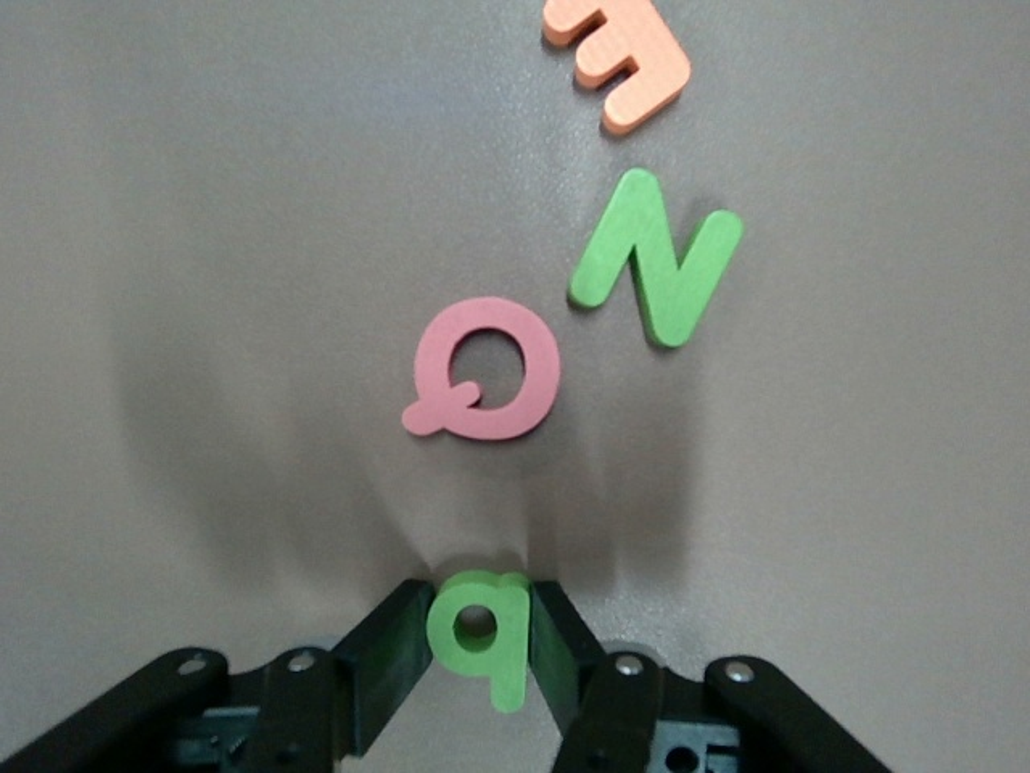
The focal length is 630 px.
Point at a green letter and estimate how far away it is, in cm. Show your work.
Location: (673, 289)
Endpoints: (595, 229), (713, 288)
Size in pixels = √((713 − 595)² + (288 − 229)²) = 132 px
Real size ≈ 2.9 cm
Distance = focal length × real size ÷ size in pixels = 630 × 2.9 ÷ 132 = 13.8 cm
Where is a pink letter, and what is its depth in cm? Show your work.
Location: (444, 406)
Endpoints: (415, 364), (558, 373)
Size in pixels = √((558 − 415)² + (373 − 364)²) = 143 px
Real size ≈ 3.2 cm
Distance = focal length × real size ÷ size in pixels = 630 × 3.2 ÷ 143 = 14.1 cm
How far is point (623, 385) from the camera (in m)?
0.147
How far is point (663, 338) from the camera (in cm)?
13.9
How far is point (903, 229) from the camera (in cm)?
14.2
